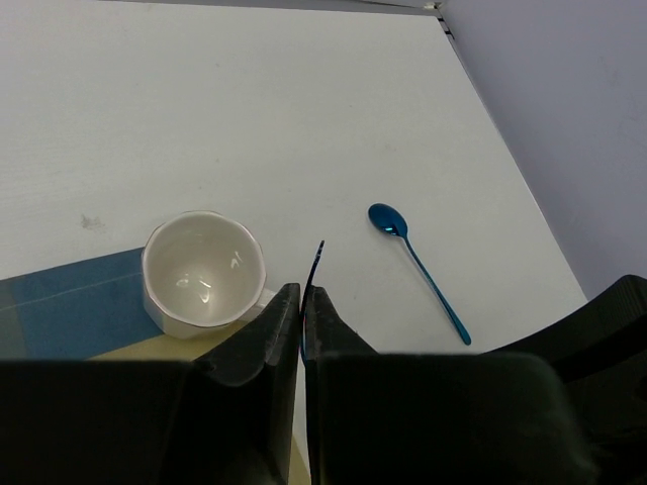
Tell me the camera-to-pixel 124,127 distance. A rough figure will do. Estimated at 16 inches.
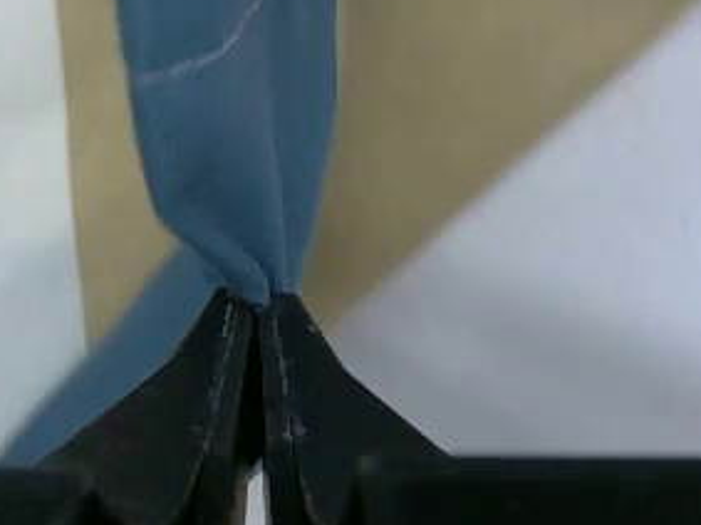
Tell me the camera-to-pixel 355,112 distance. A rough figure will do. Estimated at 9 inches.
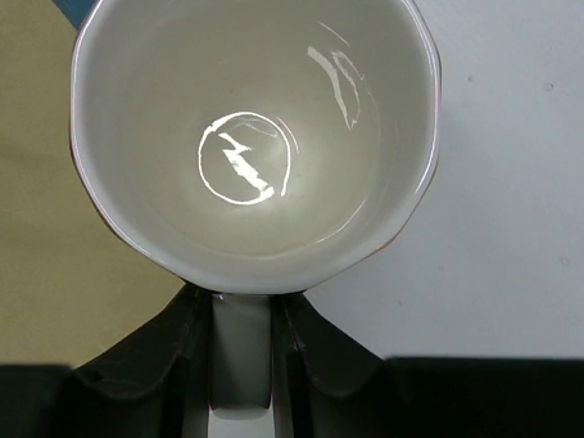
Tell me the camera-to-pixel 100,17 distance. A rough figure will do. Estimated at 4 inches.
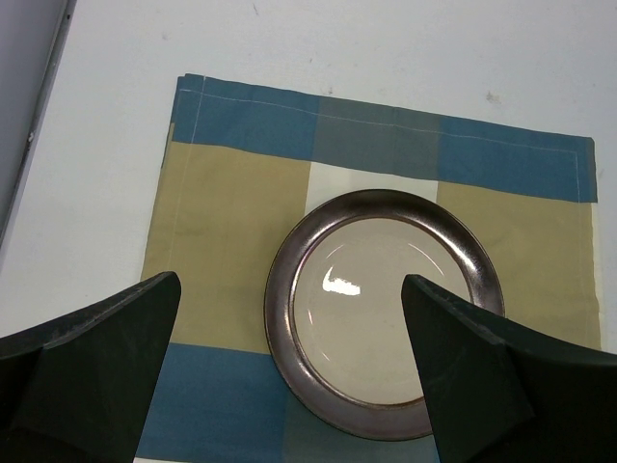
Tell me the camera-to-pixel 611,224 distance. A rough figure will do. Estimated at 16 inches.
